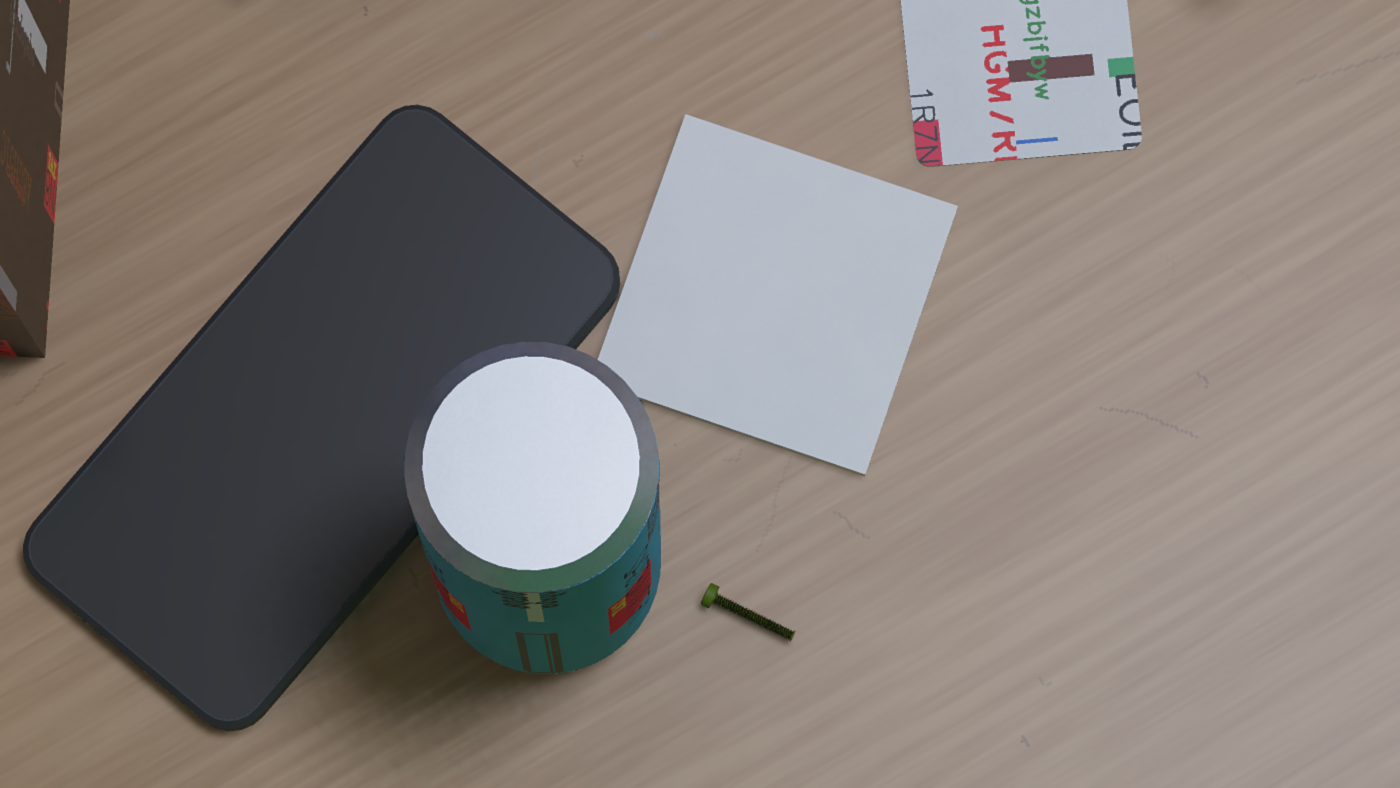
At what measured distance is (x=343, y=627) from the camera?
113.6cm

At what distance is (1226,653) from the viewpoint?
3.727ft

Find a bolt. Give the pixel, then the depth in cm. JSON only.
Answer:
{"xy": [743, 612], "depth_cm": 113.3}

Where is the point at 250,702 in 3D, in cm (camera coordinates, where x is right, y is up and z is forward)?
(-10.4, -7.1, 112.4)

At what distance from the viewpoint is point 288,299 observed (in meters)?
1.143

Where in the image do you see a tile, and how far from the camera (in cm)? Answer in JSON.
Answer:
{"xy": [776, 294], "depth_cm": 114.9}

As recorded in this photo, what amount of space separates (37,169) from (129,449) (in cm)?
6.9

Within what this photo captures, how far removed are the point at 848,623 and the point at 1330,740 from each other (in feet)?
0.378

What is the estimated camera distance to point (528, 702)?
1133 millimetres

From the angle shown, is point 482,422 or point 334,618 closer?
point 482,422

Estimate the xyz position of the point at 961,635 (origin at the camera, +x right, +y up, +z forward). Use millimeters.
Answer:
(61, -56, 1137)

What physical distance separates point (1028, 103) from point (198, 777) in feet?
0.830

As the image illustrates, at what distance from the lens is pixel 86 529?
1132mm

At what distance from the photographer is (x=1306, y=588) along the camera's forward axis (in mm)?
1139

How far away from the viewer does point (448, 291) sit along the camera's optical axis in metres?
1.143

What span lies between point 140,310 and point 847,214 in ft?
0.554

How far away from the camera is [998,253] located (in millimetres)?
1154
